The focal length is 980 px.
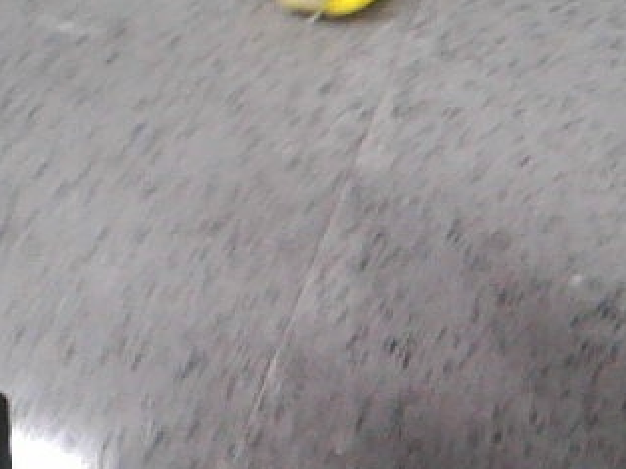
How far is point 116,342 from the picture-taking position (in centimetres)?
27.2

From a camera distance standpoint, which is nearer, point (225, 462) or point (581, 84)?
point (225, 462)

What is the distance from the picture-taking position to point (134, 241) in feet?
0.909

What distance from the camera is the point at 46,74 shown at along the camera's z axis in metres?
0.283

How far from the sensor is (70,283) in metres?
0.274

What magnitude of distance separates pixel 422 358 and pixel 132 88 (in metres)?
0.114

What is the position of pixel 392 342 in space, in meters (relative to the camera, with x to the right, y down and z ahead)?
(0.022, 0.030, 0.279)

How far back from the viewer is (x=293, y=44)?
0.291m

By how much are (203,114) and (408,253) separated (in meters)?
0.072

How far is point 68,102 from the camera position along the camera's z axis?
0.925ft

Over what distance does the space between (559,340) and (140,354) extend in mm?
118

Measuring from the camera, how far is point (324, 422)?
274 mm

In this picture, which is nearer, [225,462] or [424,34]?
[225,462]

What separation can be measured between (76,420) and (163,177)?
0.070m

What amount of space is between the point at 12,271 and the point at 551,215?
0.155 m

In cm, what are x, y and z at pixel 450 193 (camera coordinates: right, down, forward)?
(4.0, -1.2, 28.8)

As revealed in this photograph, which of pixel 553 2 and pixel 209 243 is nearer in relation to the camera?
pixel 209 243

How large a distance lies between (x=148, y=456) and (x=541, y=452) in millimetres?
108

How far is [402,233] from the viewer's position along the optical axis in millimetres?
284

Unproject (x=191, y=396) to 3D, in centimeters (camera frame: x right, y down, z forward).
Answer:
(-3.3, 4.4, 27.2)

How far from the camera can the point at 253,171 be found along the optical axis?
28.4 centimetres
